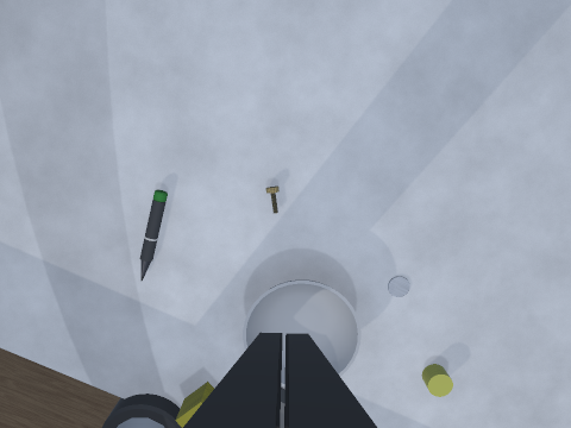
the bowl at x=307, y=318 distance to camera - 39.5cm
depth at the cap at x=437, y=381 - 39.0cm
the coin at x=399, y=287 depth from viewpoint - 38.9cm
